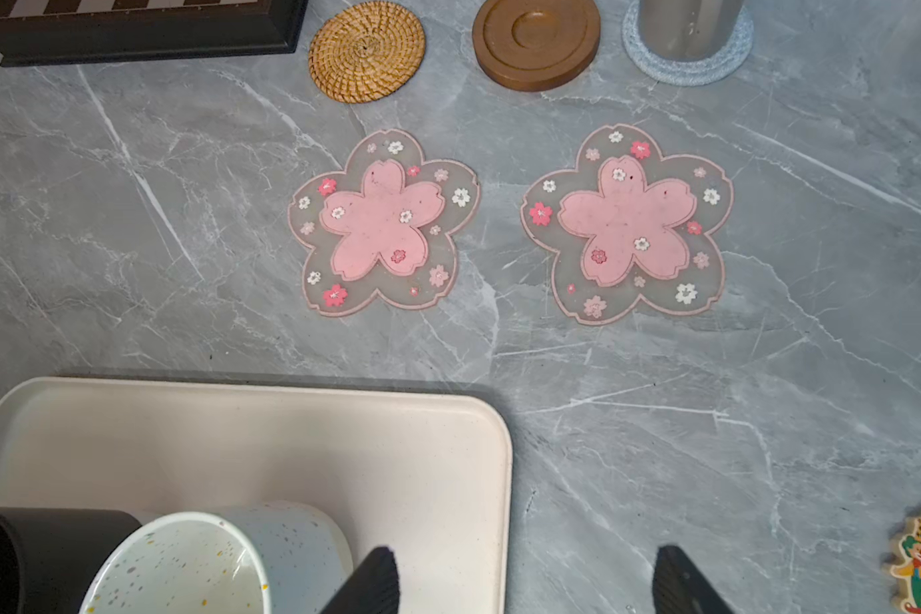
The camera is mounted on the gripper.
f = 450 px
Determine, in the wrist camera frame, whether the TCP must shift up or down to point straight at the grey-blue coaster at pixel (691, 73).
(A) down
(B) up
B
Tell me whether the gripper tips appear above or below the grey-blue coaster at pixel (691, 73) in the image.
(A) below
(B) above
A
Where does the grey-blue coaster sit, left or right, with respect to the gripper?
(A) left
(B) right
B
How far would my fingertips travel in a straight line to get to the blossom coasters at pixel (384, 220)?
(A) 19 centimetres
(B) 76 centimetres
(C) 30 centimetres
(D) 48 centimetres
C
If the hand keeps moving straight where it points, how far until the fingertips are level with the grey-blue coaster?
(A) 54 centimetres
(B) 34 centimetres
B
